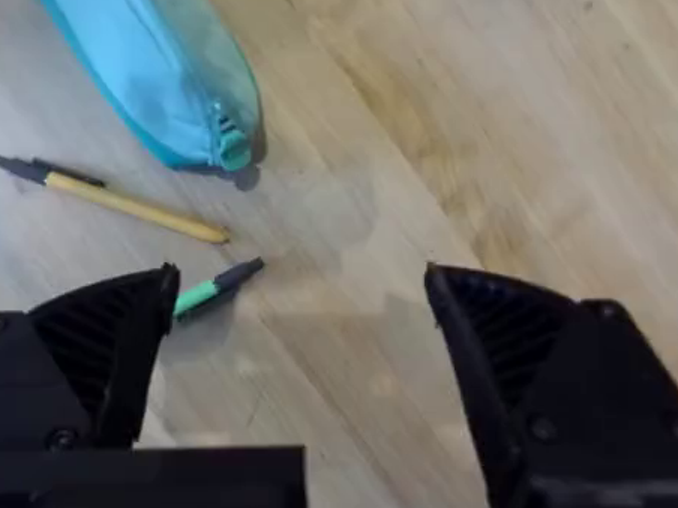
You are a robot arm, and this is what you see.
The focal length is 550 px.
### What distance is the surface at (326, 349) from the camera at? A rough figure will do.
35 centimetres

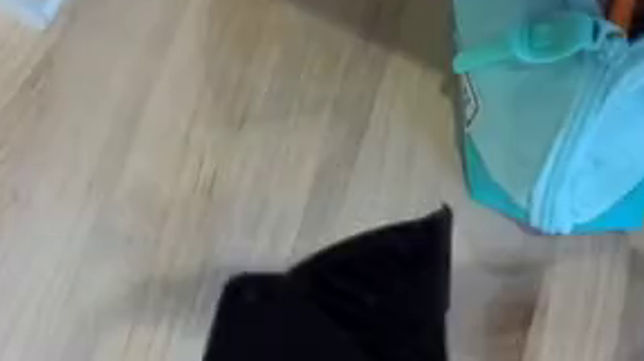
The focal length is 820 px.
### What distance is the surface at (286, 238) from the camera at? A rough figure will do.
35 centimetres

